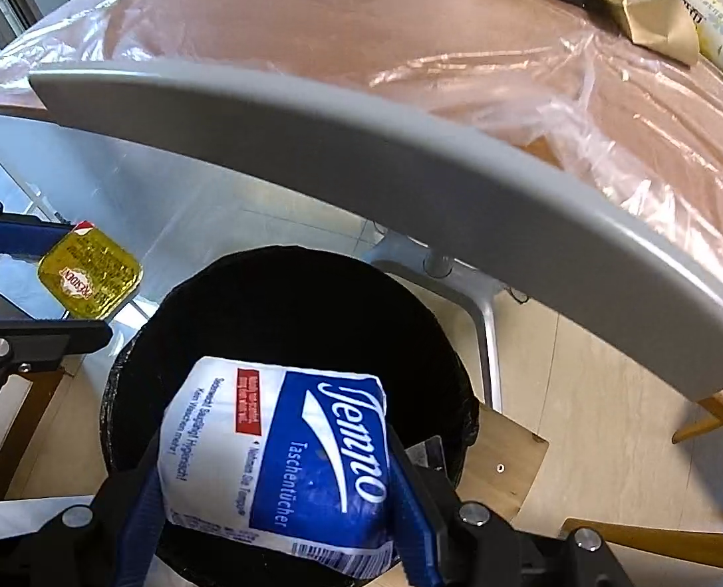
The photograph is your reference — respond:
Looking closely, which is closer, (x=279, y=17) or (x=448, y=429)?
(x=279, y=17)

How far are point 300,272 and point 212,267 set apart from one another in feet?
0.207

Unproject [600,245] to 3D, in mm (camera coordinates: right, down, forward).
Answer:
(56, -12, 82)

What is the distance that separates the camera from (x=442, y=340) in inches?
9.93

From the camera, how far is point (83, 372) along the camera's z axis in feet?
2.900

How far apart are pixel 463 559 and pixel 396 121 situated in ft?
0.311

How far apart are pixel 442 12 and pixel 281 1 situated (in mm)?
81

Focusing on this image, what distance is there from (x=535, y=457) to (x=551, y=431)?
499 millimetres

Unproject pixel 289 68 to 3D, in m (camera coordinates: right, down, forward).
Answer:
(-0.023, -0.084, 0.135)

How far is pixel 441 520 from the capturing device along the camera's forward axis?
7.5 cm

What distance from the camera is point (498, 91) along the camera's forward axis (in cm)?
12.8

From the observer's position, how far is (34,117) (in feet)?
0.523

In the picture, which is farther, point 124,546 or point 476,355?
point 476,355

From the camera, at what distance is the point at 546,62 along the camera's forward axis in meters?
0.144

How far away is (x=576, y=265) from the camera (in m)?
0.091

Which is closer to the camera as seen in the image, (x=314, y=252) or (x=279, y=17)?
(x=279, y=17)

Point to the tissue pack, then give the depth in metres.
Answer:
[284, 463], 0.090 metres

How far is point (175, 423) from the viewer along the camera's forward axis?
9.4cm

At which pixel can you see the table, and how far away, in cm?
(297, 17), 15.9 cm
